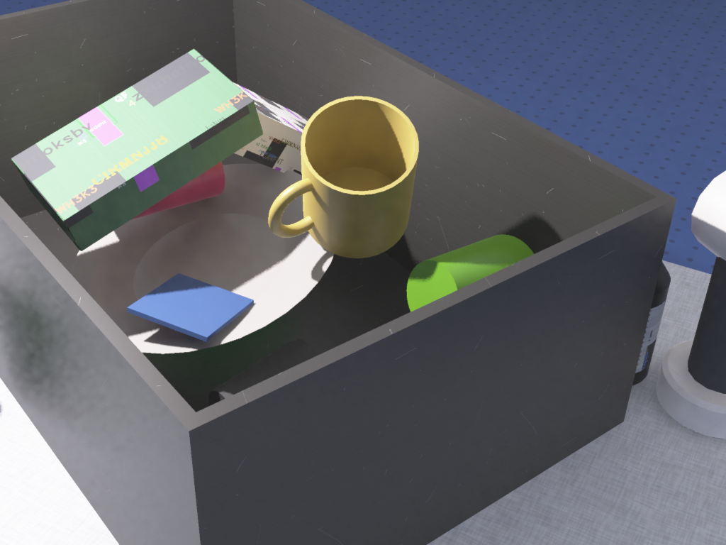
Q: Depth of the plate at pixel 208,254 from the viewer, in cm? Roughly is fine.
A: Roughly 88 centimetres from the viewpoint.
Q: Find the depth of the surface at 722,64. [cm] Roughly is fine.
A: Somewhere near 296 centimetres.
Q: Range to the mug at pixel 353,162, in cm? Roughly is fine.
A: I'd say 85 centimetres.
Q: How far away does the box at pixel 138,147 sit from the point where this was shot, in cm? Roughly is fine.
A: Somewhere near 78 centimetres.
